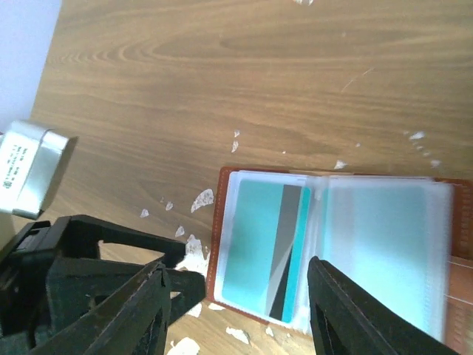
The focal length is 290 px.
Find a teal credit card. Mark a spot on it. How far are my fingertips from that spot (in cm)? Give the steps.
Where the fingertips would meet: pixel (239, 278), depth: about 9.6 cm
Teal credit card: pixel (271, 211), depth: about 19.4 cm
Forward = object depth - fingertip depth = 19.4 - 9.6 = 9.8 cm
Right of the fingertips: about 2.2 cm
Down from the fingertips: about -1.1 cm
Distance = sqrt(forward^2 + right^2 + down^2) = sqrt(9.8^2 + 2.2^2 + (-1.1)^2) = 10.1 cm
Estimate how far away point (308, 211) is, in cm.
18.0
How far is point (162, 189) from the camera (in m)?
0.271
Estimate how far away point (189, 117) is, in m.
0.268
